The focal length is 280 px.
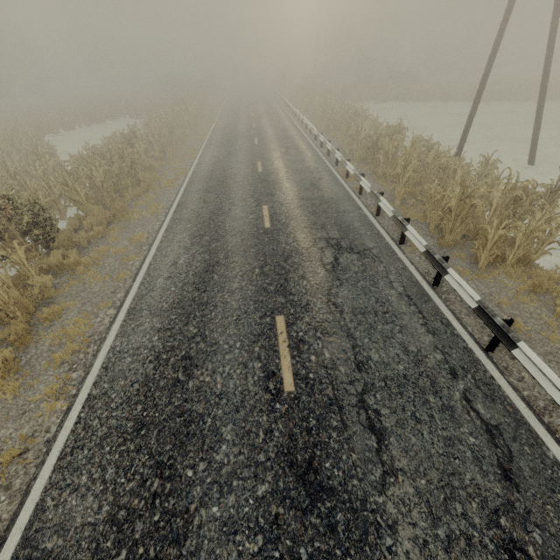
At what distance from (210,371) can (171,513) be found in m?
2.02

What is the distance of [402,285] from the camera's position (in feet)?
22.4

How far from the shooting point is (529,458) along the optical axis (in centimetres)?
387

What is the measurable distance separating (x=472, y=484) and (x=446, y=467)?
12.4 inches

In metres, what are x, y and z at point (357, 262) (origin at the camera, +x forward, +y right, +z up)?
(7.60, 2.10, 0.49)

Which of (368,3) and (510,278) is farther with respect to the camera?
(368,3)

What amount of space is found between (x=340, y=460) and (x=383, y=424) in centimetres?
86

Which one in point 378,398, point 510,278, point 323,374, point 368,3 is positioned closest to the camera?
point 378,398

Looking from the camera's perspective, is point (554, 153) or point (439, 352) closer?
point (439, 352)

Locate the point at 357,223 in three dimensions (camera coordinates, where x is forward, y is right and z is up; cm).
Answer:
(938, 259, 189)

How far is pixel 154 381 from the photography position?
16.5 feet

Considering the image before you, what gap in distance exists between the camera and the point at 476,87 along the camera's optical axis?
100 ft

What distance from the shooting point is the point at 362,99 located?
3397 cm

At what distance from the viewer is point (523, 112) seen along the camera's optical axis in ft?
90.6

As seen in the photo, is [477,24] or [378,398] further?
[477,24]

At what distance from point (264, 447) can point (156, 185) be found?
1351cm

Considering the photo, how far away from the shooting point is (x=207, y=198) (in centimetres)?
1162

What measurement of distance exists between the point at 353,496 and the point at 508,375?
143 inches

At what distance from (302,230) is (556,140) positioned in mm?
22523

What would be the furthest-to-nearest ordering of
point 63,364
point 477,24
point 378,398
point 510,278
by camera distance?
point 477,24, point 510,278, point 63,364, point 378,398

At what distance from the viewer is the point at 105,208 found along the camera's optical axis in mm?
11914
